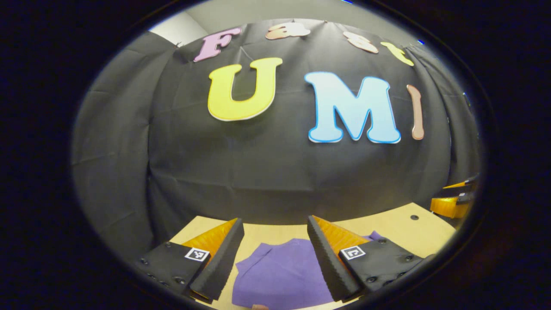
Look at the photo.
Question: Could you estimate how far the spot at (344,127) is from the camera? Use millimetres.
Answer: Relative to the camera, the spot at (344,127) sits at a depth of 432 mm.

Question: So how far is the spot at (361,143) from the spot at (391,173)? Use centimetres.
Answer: The distance from the spot at (361,143) to the spot at (391,173) is 24.5 cm.

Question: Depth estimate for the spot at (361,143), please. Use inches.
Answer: The camera sees the spot at (361,143) at a depth of 17.2 in.

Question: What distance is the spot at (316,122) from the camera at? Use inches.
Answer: Along the camera's viewing axis, the spot at (316,122) is 17.4 in out.

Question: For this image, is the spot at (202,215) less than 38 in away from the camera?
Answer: yes

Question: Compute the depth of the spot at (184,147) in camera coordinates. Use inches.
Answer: From where the picture was taken, the spot at (184,147) is about 21.6 in away.

